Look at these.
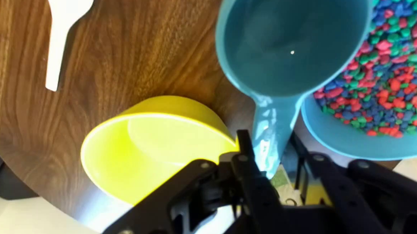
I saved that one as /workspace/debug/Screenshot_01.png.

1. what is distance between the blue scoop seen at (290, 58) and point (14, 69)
11.4 inches.
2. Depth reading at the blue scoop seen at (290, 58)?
5.0 inches.
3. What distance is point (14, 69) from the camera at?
11.2 inches.
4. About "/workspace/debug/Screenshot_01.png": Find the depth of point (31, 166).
16.0 inches.
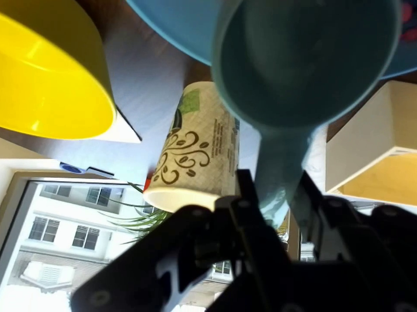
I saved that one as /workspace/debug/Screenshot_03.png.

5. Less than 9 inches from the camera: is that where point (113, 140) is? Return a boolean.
False
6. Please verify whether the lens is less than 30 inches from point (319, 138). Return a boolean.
True
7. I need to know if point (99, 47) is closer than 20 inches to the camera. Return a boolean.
True
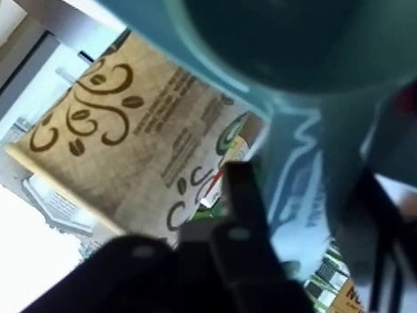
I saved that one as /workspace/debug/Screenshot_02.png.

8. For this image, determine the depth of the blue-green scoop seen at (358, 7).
5.2 inches.
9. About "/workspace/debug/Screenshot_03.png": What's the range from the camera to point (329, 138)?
15.0 inches.
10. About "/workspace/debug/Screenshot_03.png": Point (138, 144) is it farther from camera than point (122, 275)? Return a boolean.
True
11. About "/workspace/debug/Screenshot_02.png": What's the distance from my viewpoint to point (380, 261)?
5.5 inches.
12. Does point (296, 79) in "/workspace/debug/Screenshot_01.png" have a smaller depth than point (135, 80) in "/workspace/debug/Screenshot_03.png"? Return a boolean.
True
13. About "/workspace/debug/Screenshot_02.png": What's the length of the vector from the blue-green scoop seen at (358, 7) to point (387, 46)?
0.4 inches.
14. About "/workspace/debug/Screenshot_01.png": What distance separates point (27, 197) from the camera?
57.1 inches.
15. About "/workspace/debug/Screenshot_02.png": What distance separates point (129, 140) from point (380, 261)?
5.4 inches.
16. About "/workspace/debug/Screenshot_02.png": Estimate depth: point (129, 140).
10.0 inches.
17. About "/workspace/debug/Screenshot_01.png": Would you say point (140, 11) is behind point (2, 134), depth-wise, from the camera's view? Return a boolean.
False
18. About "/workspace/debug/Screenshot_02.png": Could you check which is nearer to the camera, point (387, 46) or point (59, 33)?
Point (387, 46).
